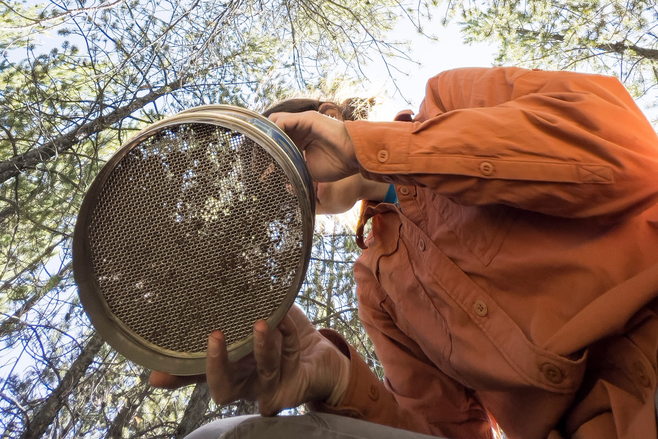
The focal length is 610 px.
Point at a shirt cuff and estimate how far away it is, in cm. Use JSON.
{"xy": [356, 386], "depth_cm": 61.0}
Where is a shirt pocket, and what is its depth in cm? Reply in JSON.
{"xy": [412, 306], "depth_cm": 64.9}
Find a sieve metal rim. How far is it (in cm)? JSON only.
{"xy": [90, 202], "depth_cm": 45.2}
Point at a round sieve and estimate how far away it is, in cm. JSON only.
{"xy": [193, 236], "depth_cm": 44.2}
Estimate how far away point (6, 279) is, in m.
0.824
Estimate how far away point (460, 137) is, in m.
0.479
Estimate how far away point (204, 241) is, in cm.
44.4
